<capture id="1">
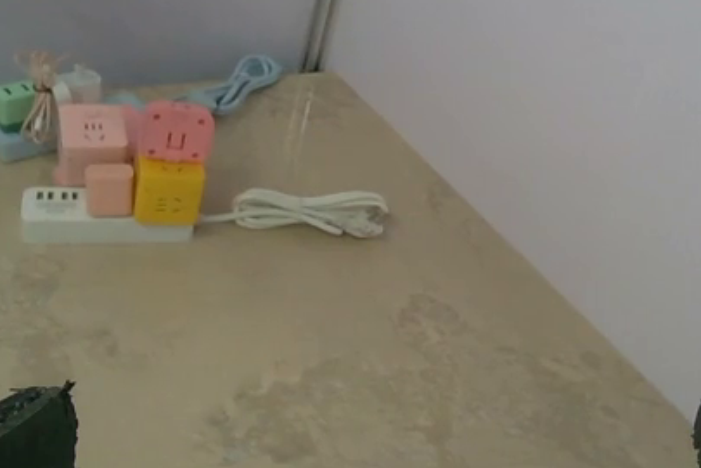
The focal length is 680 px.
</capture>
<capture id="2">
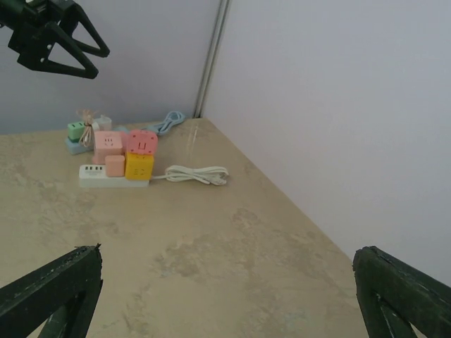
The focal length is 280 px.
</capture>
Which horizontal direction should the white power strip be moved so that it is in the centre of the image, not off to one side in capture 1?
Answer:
right
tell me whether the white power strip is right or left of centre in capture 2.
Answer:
left
